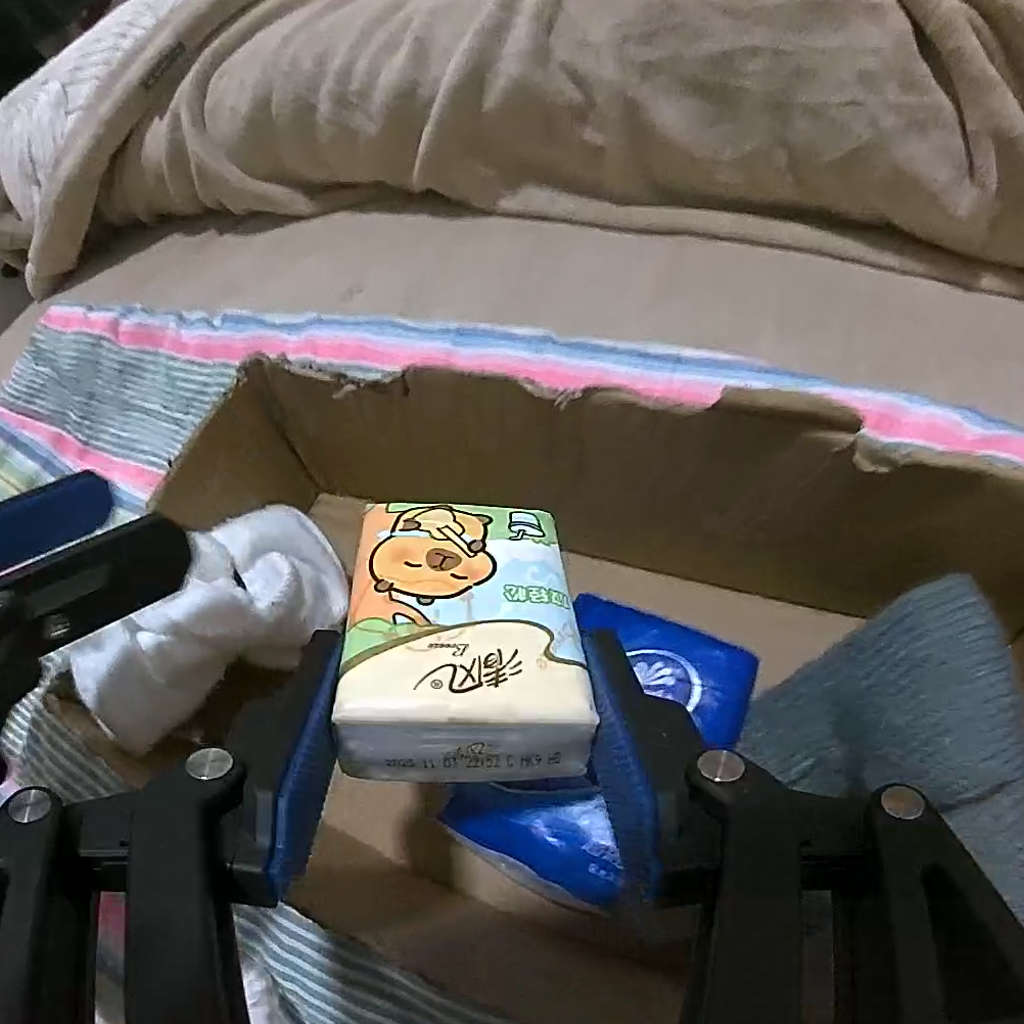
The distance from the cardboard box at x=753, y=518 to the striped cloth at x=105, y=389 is 34.2 centimetres.
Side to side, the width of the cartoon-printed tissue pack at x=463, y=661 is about 4.3 centimetres.
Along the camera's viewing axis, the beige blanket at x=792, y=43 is 22.8 centimetres out.
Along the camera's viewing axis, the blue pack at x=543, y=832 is 12.8 centimetres out.
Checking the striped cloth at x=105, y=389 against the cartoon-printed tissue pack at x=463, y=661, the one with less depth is the cartoon-printed tissue pack.
